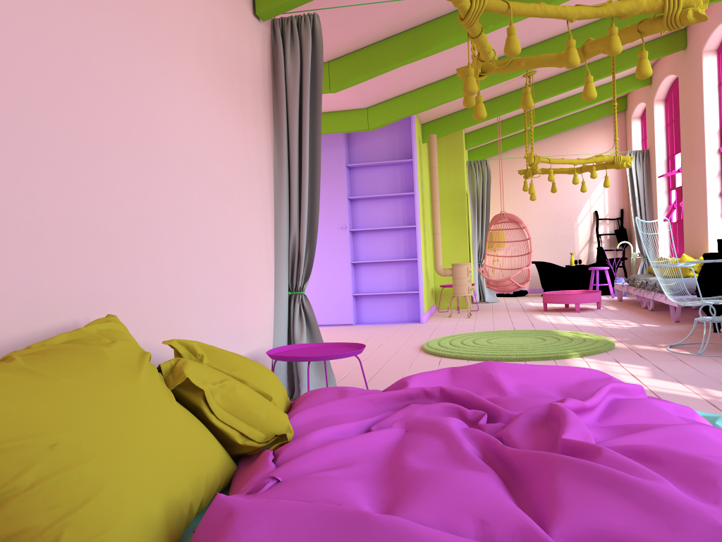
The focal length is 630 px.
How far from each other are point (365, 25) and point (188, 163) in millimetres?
3069

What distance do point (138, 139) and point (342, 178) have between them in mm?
6402

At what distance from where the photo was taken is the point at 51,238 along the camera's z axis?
218 cm

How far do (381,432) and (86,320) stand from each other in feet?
3.90

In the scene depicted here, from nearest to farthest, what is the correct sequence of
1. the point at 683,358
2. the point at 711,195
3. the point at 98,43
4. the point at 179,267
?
the point at 98,43
the point at 179,267
the point at 683,358
the point at 711,195

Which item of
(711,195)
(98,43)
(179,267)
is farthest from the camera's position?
(711,195)

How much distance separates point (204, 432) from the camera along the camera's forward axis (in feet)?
6.44

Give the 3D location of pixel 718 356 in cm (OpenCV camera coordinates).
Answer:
(301, 66, 526)

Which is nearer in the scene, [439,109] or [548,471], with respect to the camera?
[548,471]

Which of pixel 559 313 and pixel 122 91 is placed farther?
pixel 559 313

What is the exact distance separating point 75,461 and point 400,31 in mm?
5437

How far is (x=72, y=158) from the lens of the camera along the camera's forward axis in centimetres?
230

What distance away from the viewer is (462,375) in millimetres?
2712

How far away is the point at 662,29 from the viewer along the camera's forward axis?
3890 mm

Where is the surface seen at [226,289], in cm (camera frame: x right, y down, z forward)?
(-77, 7, 361)

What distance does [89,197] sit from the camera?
2.39 m

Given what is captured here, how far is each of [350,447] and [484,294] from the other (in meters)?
10.4

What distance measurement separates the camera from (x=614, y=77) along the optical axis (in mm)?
9084

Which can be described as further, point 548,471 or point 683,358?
point 683,358

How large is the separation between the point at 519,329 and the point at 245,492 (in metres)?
6.44

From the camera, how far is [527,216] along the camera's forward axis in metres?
13.8

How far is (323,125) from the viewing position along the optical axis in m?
8.29

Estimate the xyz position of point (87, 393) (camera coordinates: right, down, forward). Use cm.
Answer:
(-70, 30, 161)
